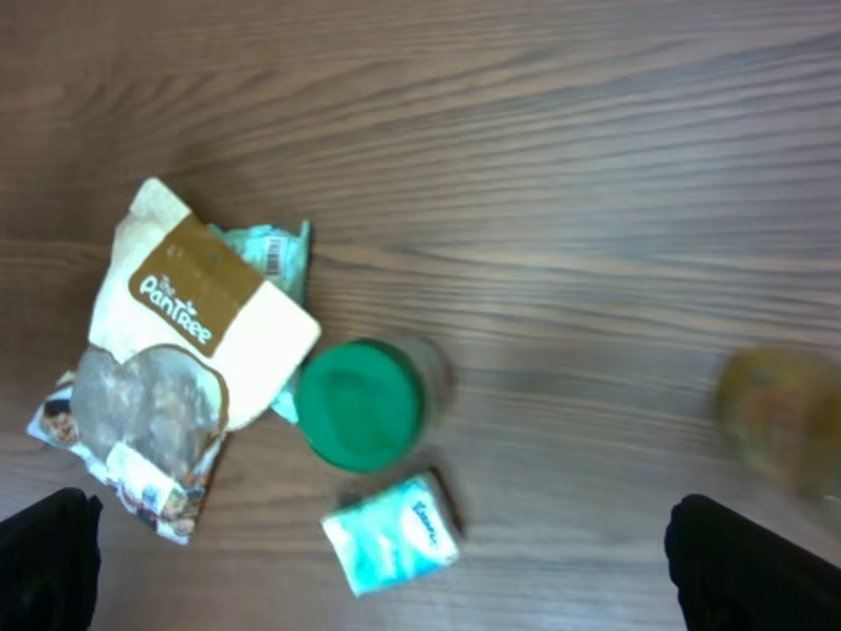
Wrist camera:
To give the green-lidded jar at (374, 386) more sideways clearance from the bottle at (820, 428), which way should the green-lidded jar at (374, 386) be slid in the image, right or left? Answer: left
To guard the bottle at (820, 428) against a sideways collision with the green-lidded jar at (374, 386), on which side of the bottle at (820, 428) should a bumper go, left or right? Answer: left
